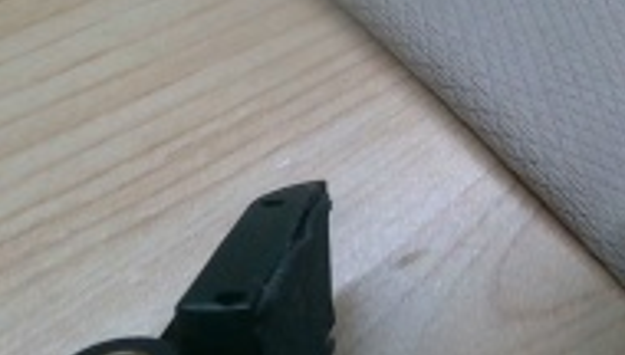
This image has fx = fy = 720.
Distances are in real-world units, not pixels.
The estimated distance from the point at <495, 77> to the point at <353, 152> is 3.0 centimeters.
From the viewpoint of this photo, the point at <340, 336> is 10.7 centimeters away.
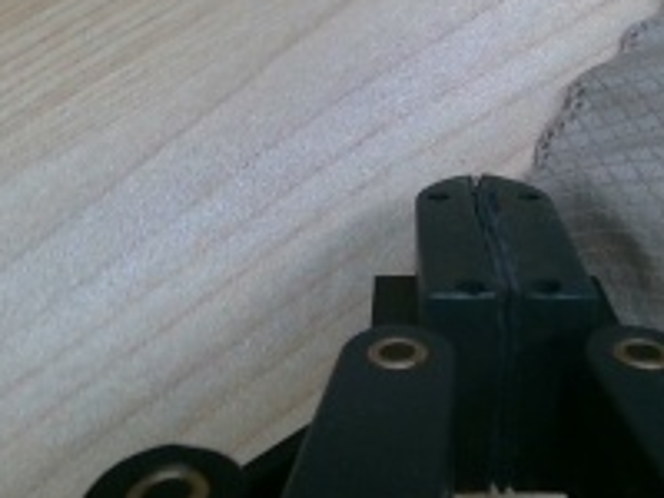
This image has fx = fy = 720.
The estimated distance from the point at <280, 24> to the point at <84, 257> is 5.1 centimeters.
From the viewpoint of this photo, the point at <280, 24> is 12.6 centimeters away.
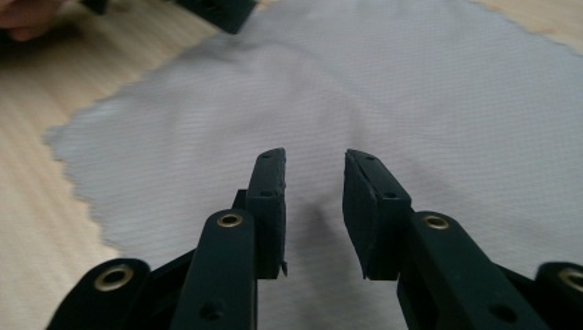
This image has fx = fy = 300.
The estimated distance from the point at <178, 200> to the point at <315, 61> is 10.8 centimeters.
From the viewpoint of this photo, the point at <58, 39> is 18.9 centimeters away.
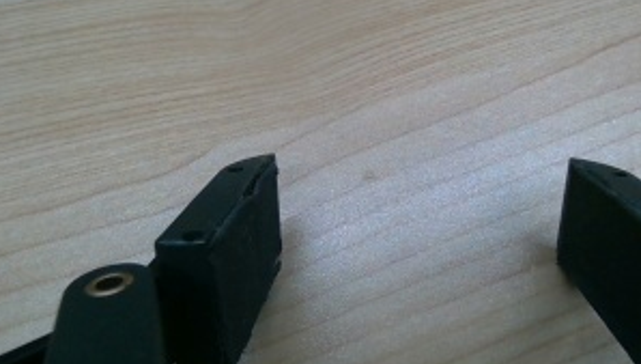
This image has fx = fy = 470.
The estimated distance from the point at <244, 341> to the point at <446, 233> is 5.3 centimeters.
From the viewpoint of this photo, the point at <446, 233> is 10.7 centimeters away.
